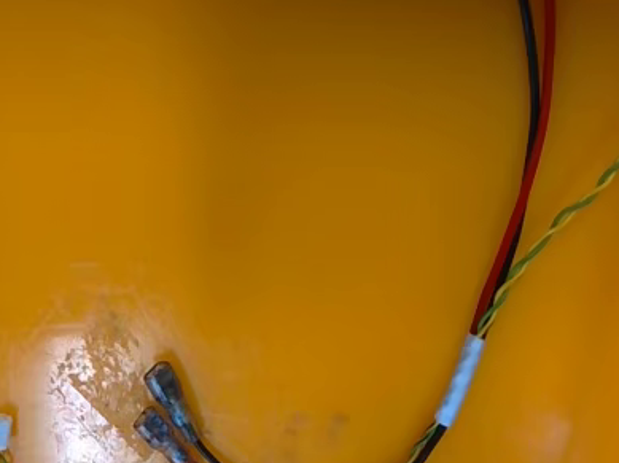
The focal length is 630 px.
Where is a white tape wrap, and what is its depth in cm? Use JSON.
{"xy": [471, 349], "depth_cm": 15.3}
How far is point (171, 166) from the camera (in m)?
0.147
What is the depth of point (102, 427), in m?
0.167
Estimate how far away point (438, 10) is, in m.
0.136
